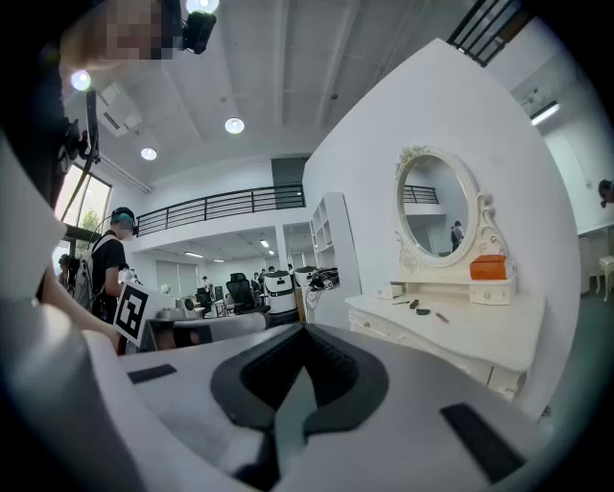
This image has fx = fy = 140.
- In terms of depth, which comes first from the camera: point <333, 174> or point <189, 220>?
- Point <333, 174>.
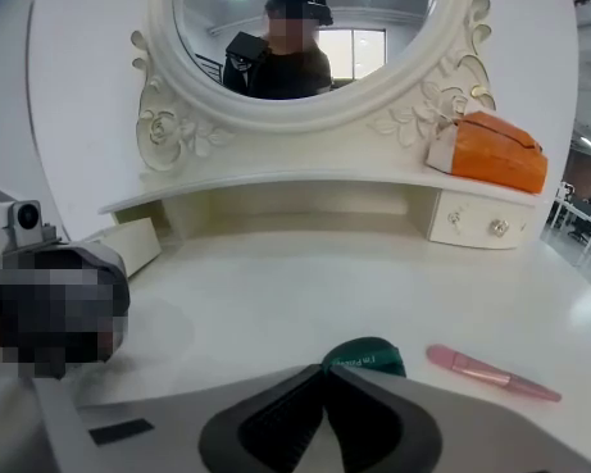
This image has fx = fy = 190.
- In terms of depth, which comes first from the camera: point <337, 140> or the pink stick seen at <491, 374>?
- The pink stick seen at <491, 374>.
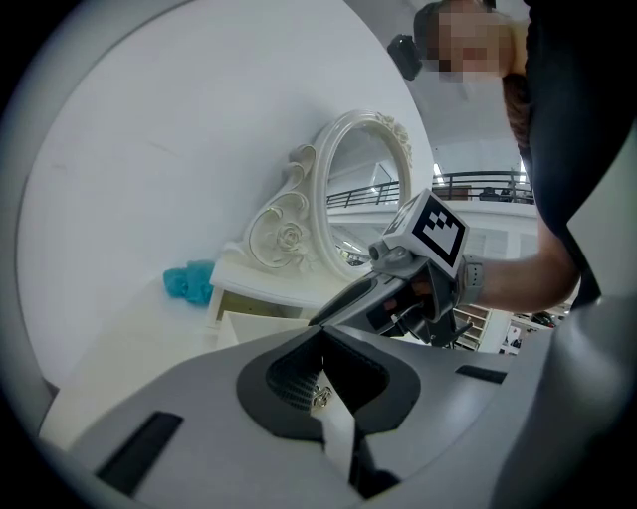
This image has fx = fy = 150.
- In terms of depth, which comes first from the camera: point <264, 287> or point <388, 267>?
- Point <388, 267>.
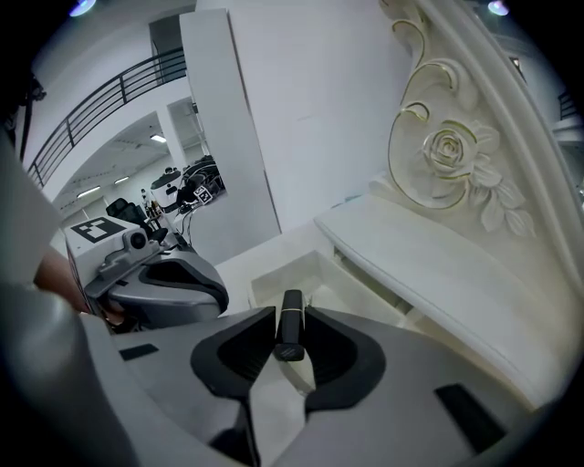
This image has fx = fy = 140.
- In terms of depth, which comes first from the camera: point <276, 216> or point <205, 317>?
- Point <205, 317>.
